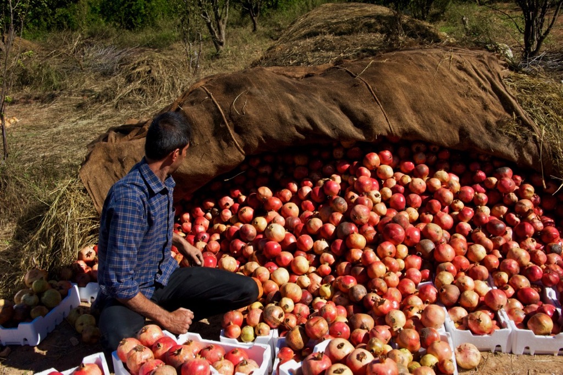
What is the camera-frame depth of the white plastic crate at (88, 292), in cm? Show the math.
Edges: (89, 282), (89, 303)
Real size parallel to the image plane ≈ 18.1 cm
Apparent size = 303 − 282 = 21 px
Focal length ≈ 450 px
Distance = focal length × real size ÷ apparent size = 450 × 18.1 ÷ 21 = 387.9 cm
